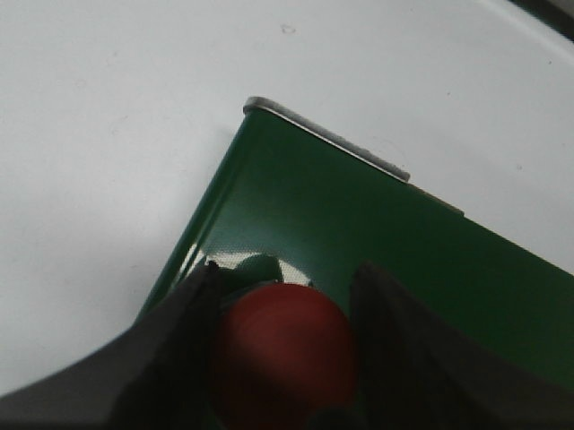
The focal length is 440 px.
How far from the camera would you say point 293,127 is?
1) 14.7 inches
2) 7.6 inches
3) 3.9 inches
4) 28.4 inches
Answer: 2)
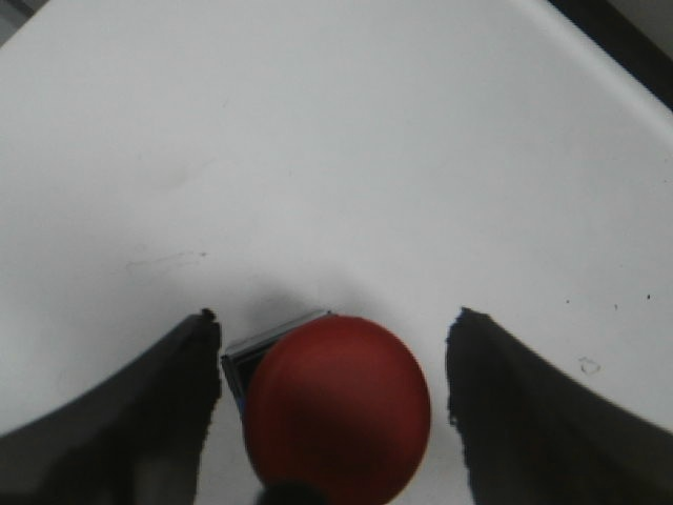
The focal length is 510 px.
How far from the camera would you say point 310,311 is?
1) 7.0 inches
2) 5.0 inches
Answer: 1)
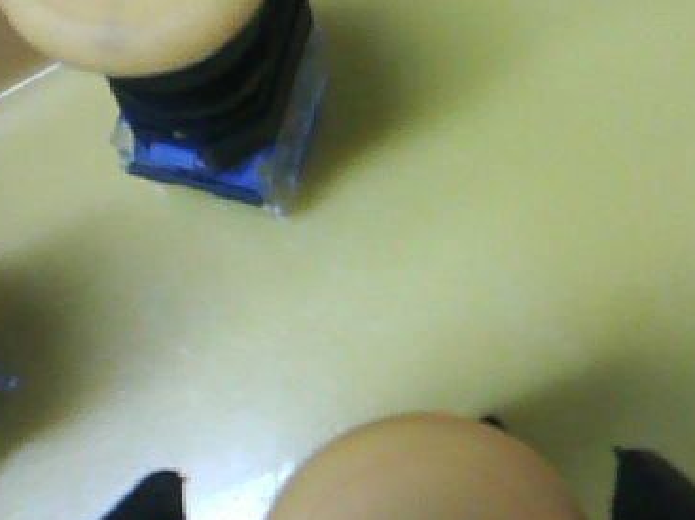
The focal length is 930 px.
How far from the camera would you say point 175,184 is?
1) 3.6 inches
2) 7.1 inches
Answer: 2)
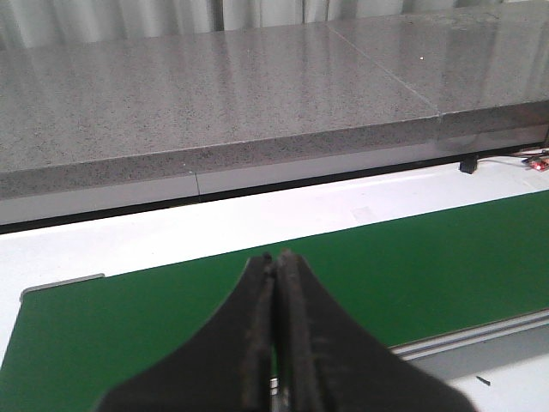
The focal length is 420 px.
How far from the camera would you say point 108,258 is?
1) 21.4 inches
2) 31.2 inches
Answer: 1)
